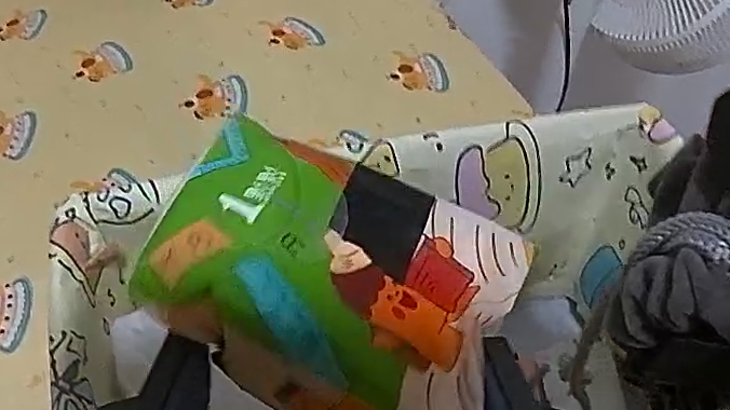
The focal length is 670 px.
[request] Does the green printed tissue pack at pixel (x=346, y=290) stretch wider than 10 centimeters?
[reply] no
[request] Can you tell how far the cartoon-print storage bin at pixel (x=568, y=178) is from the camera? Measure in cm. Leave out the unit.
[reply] 21.2
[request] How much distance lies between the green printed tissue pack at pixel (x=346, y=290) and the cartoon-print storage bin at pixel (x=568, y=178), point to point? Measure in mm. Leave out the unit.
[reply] 132
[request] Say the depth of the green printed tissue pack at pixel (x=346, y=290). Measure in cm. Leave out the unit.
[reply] 10.6
